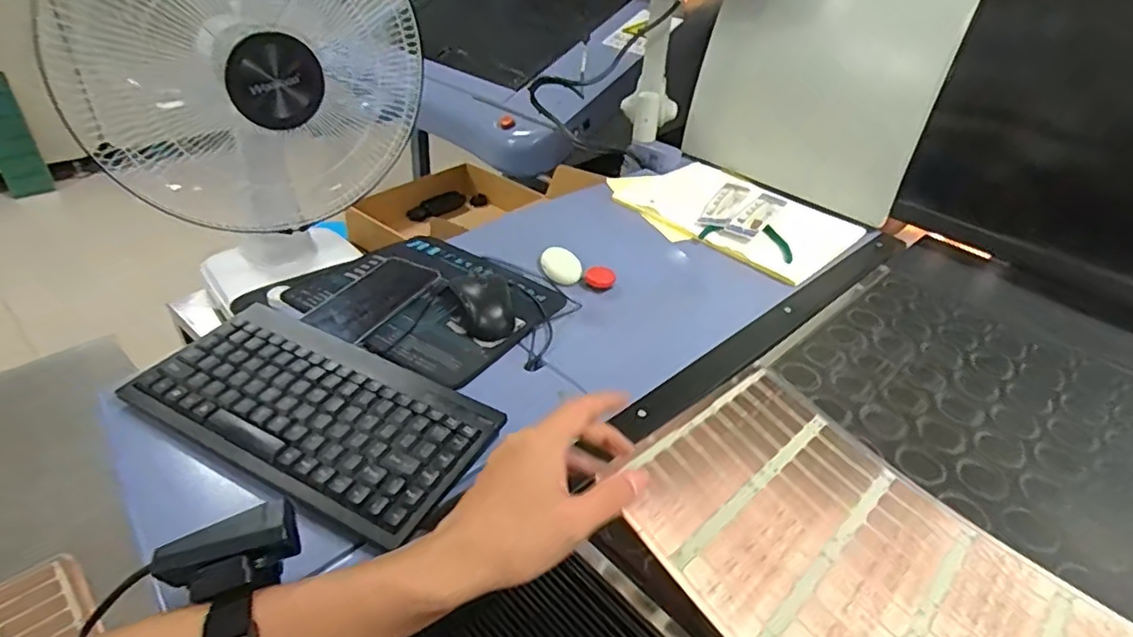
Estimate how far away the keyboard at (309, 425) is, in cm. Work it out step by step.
Endpoints: (118, 390), (503, 422)
Physical span ≈ 32.2 cm
Span in pixels = sqrt((503 - 118)^2 + (422 - 390)^2) = 386 px
Focal length ≈ 610 px
Distance = focal length * physical span / span in pixels = 610 * 32.2 / 386 = 50.9 cm
